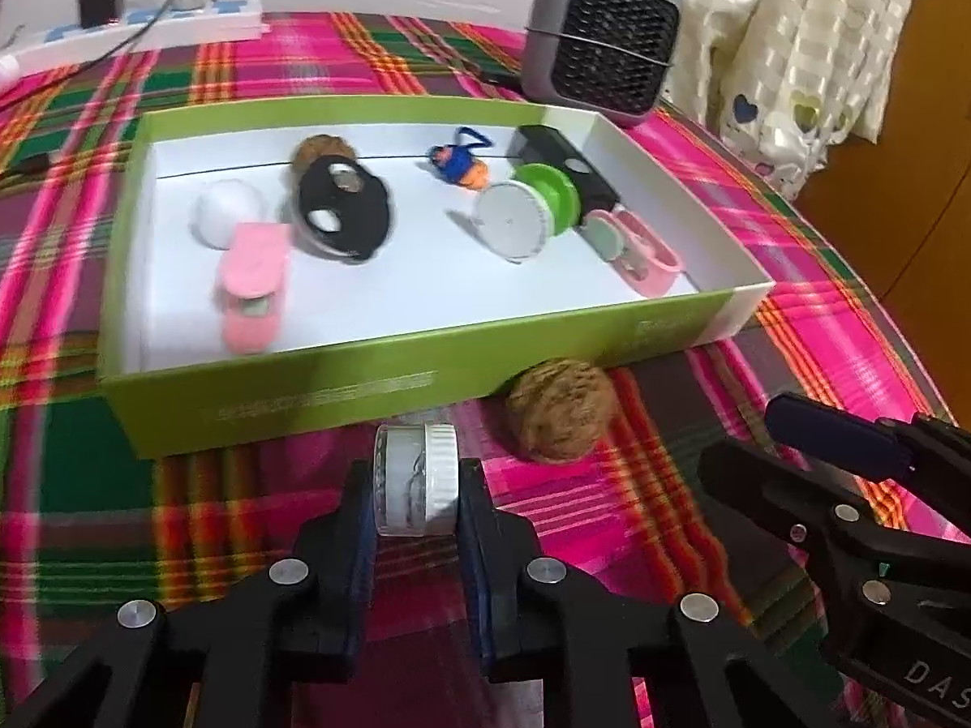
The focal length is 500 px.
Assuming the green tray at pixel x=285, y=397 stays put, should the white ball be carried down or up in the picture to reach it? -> down
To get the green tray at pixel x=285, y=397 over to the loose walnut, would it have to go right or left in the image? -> right
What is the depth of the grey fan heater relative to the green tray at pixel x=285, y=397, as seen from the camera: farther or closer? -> farther
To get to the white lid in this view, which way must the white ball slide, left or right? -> right
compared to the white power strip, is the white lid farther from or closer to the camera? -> closer
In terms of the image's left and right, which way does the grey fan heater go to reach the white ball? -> left
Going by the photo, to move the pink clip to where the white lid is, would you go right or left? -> right
